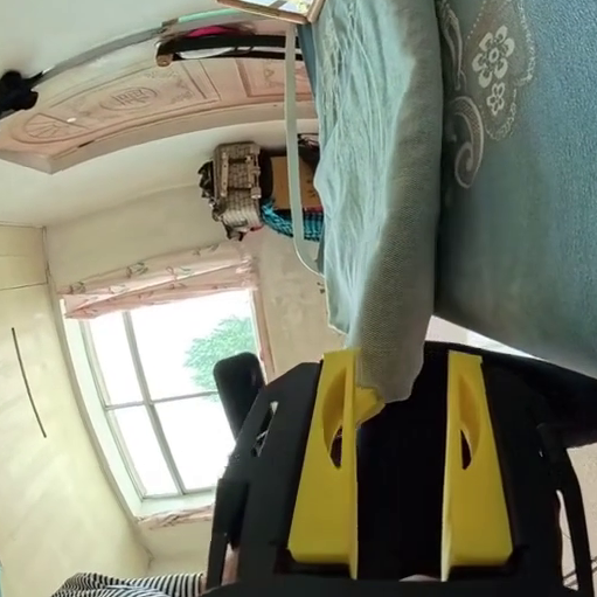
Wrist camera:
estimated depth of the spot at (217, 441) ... 3.58 metres
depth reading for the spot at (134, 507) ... 3.52 metres
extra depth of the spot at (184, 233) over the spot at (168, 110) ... 1.29 metres
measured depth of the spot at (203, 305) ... 3.35 metres
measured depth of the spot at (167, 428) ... 3.59 metres
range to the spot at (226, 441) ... 3.52 metres
